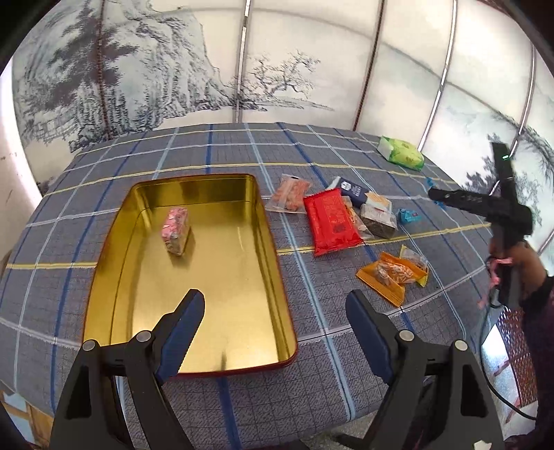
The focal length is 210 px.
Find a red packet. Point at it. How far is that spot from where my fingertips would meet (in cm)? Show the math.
Where the fingertips would meet: pixel (275, 291), depth ≈ 13.1 cm
Red packet: pixel (331, 222), depth ≈ 27.5 cm
Ahead = object depth - fingertip depth = 27.5 - 13.1 = 14.4 cm
Right of the fingertips ≈ 7.4 cm
Down from the fingertips ≈ -5.3 cm
Distance = √(ahead² + right² + down²) = √(14.4² + 7.4² + (-5.3)²) = 17.0 cm
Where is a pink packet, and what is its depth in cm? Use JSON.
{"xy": [176, 234], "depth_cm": 21.6}
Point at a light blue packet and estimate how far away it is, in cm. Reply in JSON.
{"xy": [409, 215], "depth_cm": 30.4}
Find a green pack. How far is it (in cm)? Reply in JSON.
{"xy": [402, 154], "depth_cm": 50.9}
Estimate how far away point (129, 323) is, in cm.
16.6
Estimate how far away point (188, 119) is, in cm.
63.5
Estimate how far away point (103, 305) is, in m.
0.153
